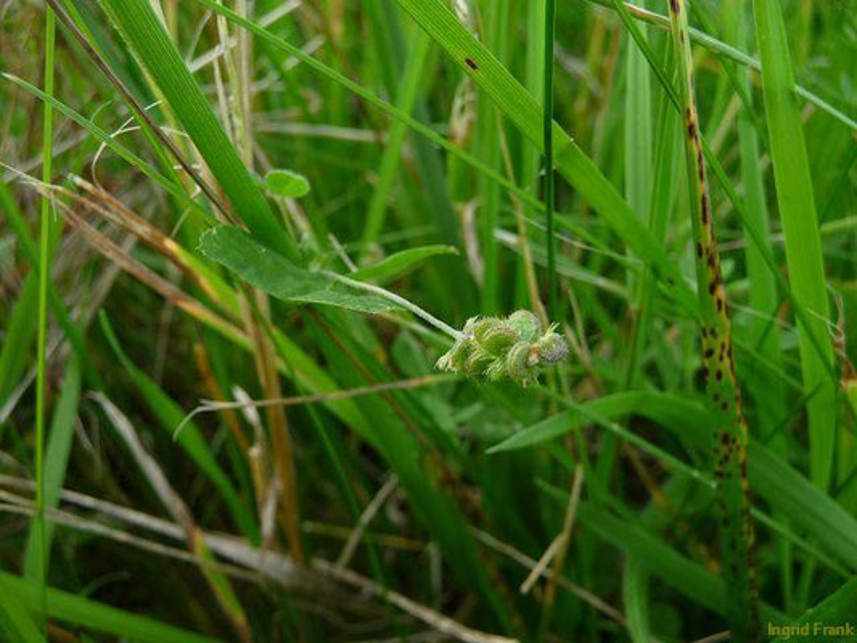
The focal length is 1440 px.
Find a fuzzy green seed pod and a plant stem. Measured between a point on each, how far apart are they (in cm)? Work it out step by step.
Fuzzy green seed pod: pixel (505, 348), depth ≈ 11.2 cm
Plant stem: pixel (396, 301), depth ≈ 12.1 cm
Gap in the image plane ≈ 0.9 cm
Depth gap = 12.1 − 11.2 = 0.9 cm
Distance = √(gap in the image plane² + depth gap²) = √(0.9² + 0.9²) = 1.3 cm
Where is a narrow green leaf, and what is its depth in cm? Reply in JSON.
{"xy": [282, 274], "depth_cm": 12.7}
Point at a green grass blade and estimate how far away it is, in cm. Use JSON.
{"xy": [185, 438], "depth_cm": 16.0}
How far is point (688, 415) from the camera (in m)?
0.14
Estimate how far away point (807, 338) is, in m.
0.13
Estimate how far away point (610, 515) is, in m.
0.15
